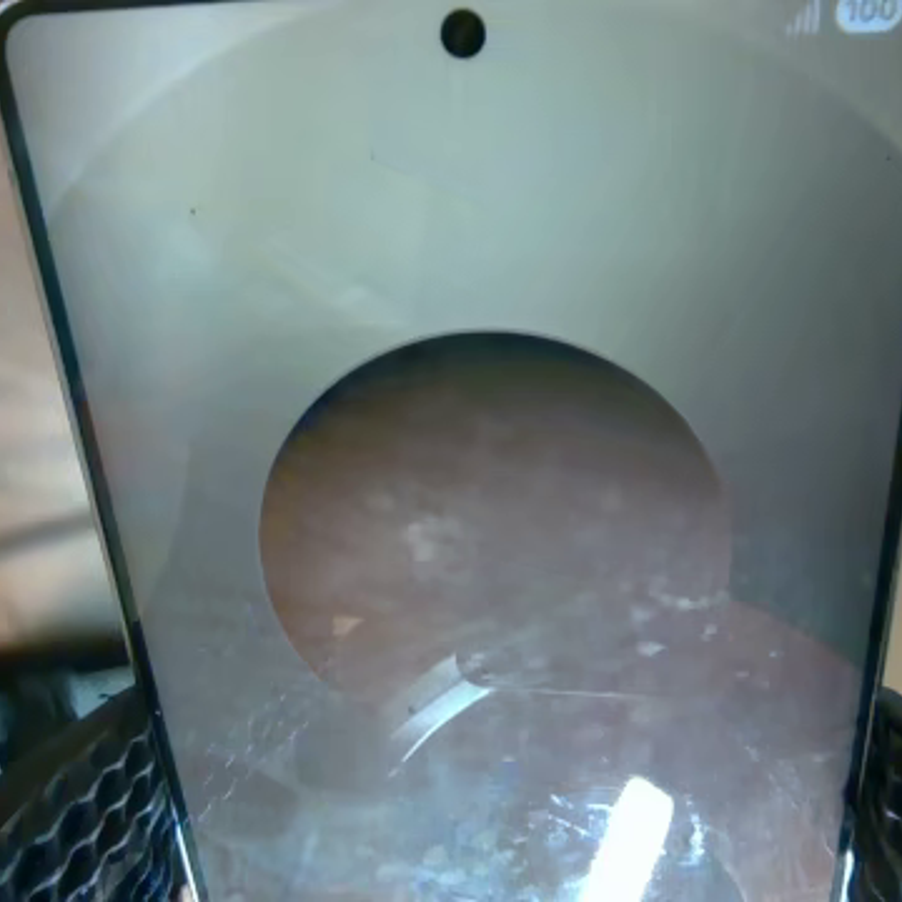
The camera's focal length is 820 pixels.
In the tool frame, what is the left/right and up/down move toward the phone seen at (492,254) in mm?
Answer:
right 1 and up 56
